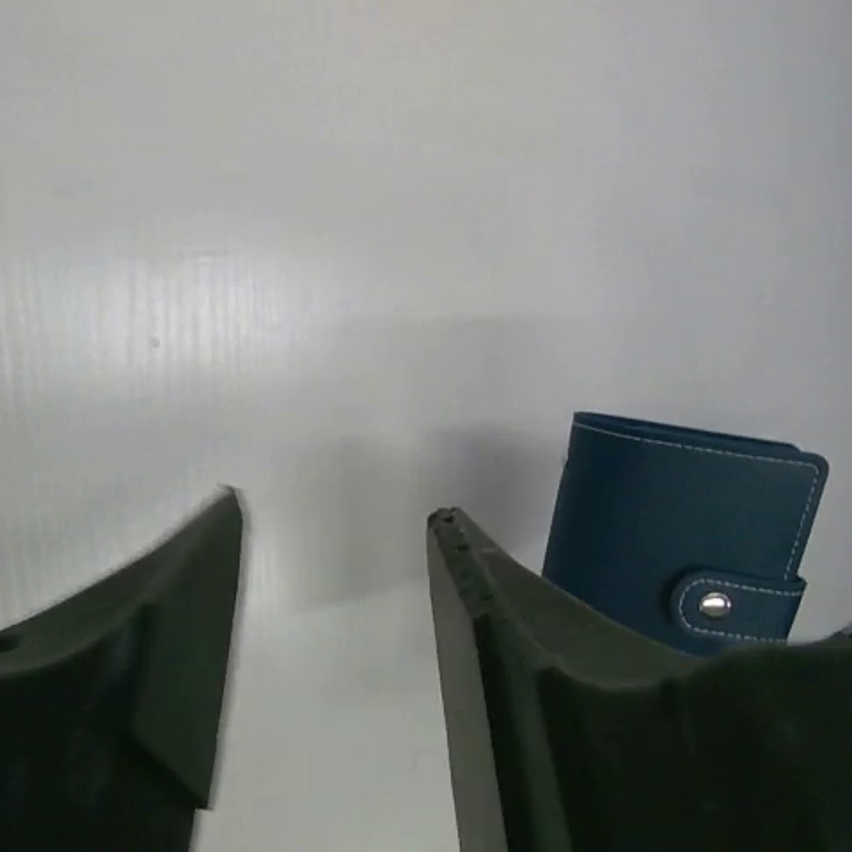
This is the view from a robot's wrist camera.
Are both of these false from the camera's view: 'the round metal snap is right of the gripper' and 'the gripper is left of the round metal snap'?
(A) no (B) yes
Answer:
(A) no
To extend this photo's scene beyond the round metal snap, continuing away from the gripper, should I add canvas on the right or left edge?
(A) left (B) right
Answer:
(B) right
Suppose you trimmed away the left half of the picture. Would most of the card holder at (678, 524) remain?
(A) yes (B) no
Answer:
(A) yes
